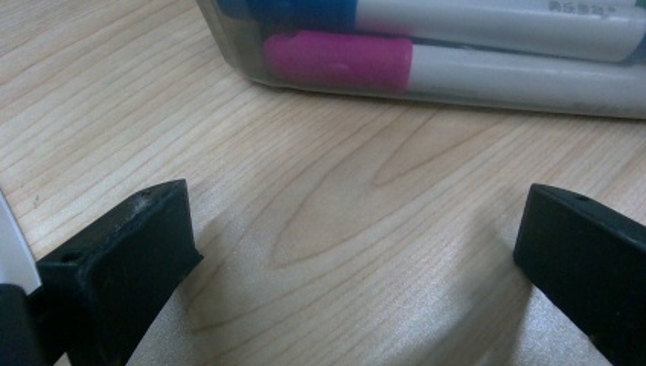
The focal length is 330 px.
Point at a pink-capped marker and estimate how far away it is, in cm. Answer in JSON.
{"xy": [319, 58], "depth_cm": 10.5}
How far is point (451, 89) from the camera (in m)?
0.108
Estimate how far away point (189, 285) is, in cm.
9.5
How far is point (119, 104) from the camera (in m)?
0.120
